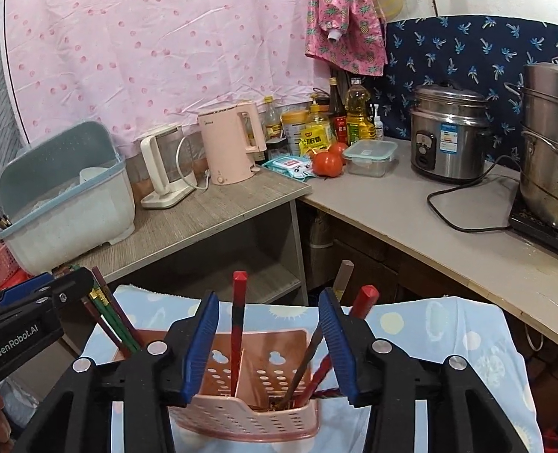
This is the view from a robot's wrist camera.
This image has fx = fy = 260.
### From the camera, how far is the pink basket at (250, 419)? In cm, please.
Approximately 19.0 centimetres.

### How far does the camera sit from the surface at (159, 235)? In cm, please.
Approximately 57.9 centimetres.

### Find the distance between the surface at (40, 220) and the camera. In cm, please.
Approximately 42.1 centimetres.

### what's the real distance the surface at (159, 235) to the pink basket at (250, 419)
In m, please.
Approximately 0.488 metres.

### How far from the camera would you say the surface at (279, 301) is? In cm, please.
Approximately 90.7 centimetres.

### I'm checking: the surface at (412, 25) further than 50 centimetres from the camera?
Yes.

